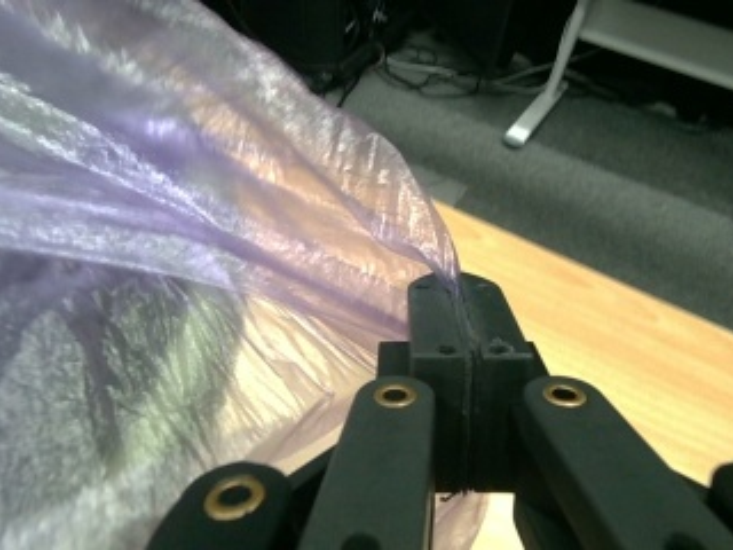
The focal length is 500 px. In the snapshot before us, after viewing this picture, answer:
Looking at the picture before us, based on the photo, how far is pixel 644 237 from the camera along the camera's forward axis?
1.359 metres

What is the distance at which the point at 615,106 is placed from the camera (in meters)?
1.813

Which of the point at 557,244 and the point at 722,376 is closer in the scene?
the point at 722,376

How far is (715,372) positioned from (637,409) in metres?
0.073

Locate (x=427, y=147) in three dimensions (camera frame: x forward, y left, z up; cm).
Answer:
(155.3, -19.2, 39.9)

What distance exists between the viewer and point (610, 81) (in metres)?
1.825

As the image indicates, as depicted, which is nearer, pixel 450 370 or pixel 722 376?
pixel 450 370

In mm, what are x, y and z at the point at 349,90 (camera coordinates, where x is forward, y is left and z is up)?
(1731, 56, 638)

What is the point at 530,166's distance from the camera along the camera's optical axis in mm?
1530

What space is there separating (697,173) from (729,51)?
37.4cm

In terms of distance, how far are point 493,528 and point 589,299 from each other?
0.183 metres

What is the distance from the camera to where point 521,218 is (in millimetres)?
1375

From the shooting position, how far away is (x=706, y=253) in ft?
4.376

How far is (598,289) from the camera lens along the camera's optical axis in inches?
14.26

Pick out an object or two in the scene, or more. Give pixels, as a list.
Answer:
- bag (154, 285)

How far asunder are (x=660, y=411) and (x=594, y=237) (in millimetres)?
1155

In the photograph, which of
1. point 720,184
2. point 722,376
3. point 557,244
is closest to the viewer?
point 722,376

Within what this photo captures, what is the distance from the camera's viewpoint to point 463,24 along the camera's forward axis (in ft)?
5.477
